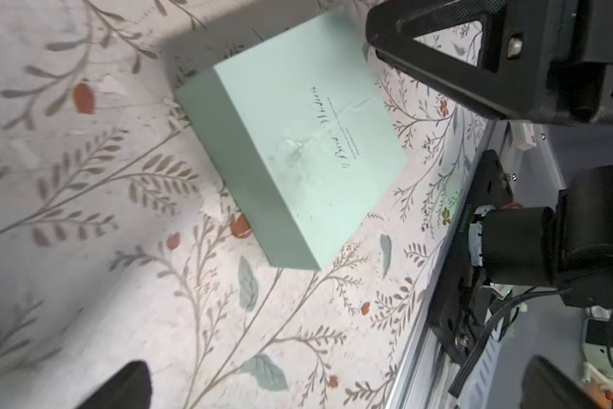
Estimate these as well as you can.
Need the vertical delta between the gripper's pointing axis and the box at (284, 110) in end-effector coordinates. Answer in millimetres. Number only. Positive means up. 35
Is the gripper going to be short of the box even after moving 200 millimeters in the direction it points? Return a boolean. False
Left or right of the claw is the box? left
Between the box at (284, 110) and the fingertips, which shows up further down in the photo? The fingertips
